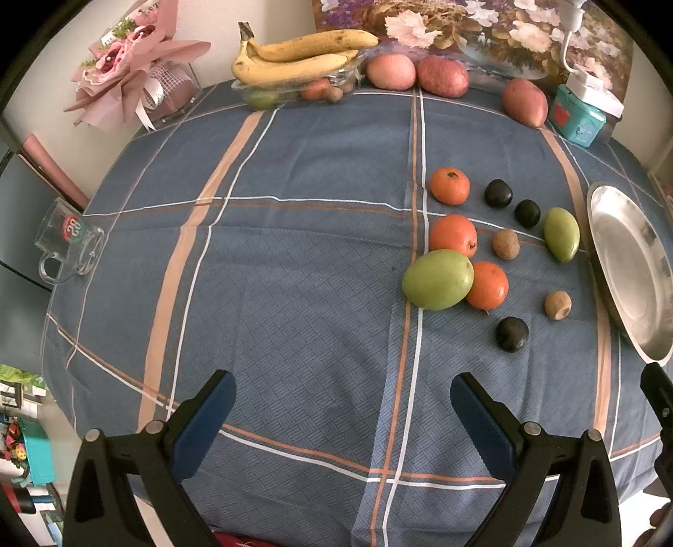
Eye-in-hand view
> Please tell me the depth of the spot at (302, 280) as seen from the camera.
19.2 cm
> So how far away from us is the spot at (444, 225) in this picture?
16.3 cm
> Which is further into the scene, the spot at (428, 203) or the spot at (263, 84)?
the spot at (263, 84)
